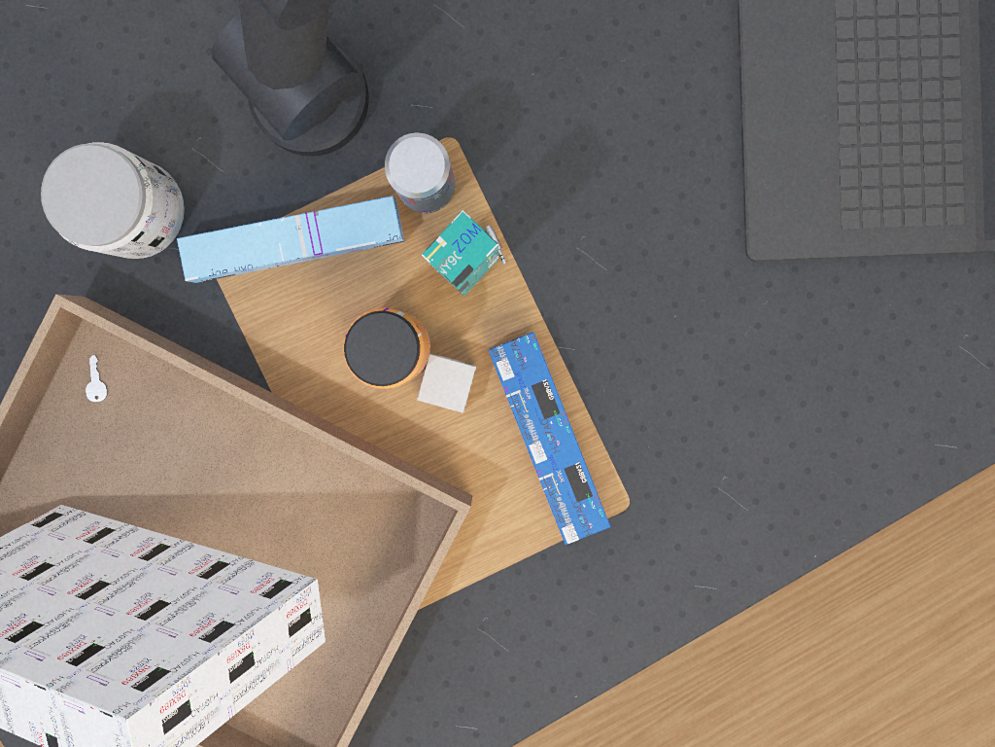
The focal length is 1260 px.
Tell me the distance from the viewpoint to the can at column 420, row 172. Answer in centimeters. Round it. Digits only.
102
Depth reading at the cube at column 446, row 382, in centimeters? Round it. Digits only.
112
Please verify whether the lens is less than 300 centimeters from the box at column 549, row 438. Reply YES or NO.
YES
